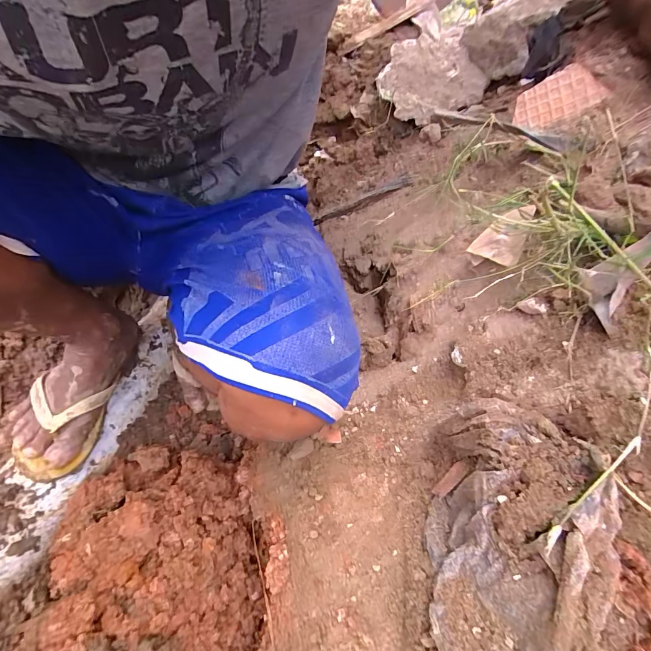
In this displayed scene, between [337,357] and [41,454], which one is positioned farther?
[41,454]

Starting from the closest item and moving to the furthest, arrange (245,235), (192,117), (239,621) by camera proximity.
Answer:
(192,117), (245,235), (239,621)

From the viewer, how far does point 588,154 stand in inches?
12.09

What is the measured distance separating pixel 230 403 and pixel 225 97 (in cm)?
21.6

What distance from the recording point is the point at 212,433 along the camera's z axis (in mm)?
580

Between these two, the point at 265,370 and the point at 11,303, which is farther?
the point at 11,303

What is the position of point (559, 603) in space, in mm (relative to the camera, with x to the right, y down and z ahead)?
(120, 142, 195)

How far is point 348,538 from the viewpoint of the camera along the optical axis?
1.011 feet

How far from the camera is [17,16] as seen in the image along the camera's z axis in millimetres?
175

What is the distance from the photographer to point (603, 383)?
25.5cm

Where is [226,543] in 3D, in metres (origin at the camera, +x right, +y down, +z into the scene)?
(-0.108, 0.239, 0.417)

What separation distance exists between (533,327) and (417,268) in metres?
0.13

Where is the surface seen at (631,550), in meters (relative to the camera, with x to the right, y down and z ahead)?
(0.170, 0.125, 0.212)

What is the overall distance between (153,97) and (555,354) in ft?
1.07

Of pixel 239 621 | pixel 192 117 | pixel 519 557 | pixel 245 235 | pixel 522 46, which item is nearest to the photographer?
pixel 519 557

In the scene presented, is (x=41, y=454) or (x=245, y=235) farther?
(x=41, y=454)

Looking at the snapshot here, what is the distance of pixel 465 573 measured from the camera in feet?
0.78

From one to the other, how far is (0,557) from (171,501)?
0.19 m

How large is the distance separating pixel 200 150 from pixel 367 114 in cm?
31.0

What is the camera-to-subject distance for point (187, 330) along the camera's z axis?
295mm

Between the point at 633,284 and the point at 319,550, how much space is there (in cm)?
29.7

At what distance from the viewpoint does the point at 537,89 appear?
1.173 ft

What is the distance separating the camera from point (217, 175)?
0.38 m
